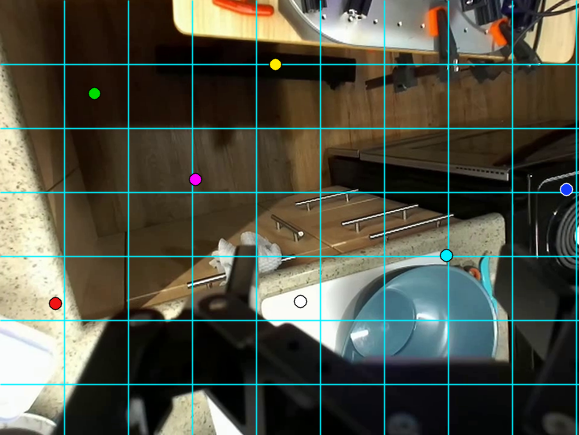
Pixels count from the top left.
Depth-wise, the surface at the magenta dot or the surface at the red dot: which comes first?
The surface at the red dot
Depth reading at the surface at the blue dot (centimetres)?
83.6 centimeters
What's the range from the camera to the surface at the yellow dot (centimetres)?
145.1 centimeters
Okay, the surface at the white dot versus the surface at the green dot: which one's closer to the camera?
The surface at the white dot
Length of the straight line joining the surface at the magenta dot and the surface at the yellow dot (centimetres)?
46.2 centimeters
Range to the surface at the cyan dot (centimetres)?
84.1 centimeters
